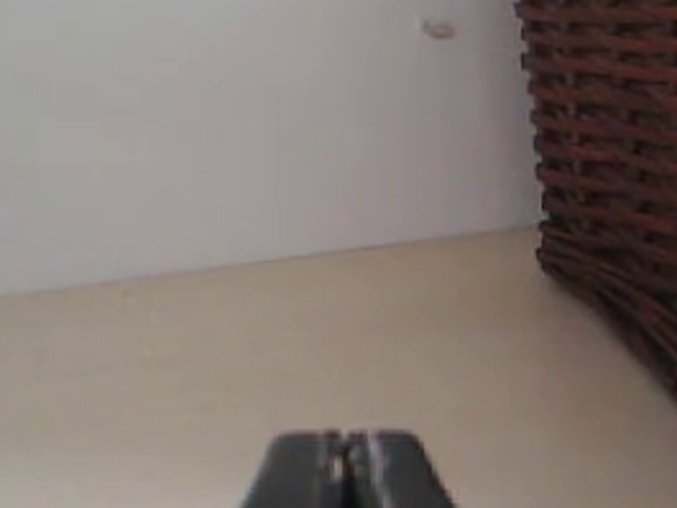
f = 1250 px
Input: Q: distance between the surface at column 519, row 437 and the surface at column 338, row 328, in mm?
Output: 134 millimetres
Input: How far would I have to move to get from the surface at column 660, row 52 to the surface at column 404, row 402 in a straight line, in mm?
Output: 192 millimetres
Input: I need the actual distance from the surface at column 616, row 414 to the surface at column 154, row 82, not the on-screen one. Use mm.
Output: 300 millimetres
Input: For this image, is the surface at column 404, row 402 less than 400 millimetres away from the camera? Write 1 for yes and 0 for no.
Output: 0
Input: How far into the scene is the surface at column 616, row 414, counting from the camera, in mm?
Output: 533 millimetres
